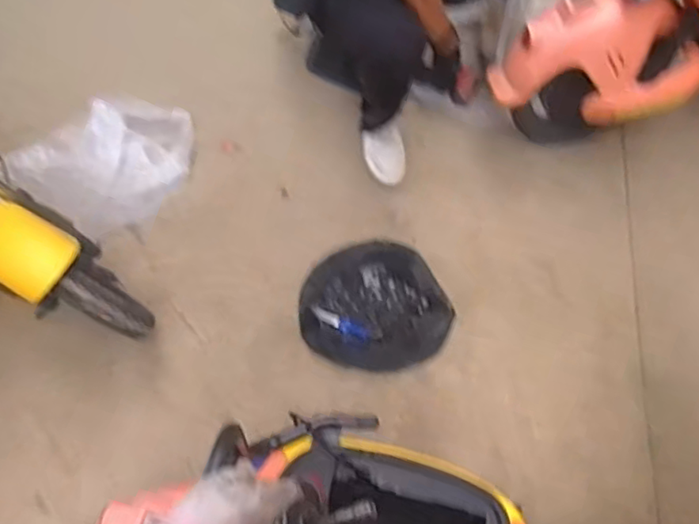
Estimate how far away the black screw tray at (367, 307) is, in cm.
143.9
